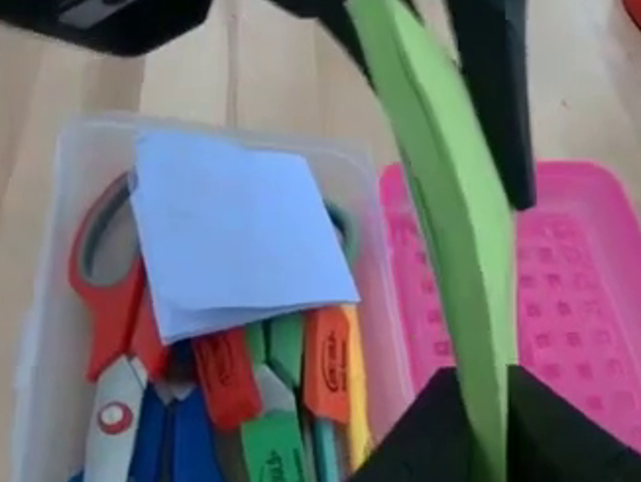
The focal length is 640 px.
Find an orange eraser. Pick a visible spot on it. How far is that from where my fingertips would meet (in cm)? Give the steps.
Where the fingertips would meet: at (475, 392), depth ≈ 10.9 cm
Orange eraser: at (325, 366), depth ≈ 25.0 cm
Ahead = object depth - fingertip depth = 25.0 - 10.9 = 14.1 cm
Right of the fingertips ≈ -4.5 cm
Down from the fingertips ≈ 1.4 cm
Straight-line distance = √(ahead² + right² + down²) = √(14.1² + (-4.5)² + 1.4²) = 14.9 cm
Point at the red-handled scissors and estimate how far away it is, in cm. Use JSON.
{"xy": [128, 357], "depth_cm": 22.7}
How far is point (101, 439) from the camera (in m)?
0.210
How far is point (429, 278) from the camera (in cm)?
31.4
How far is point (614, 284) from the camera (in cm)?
33.4
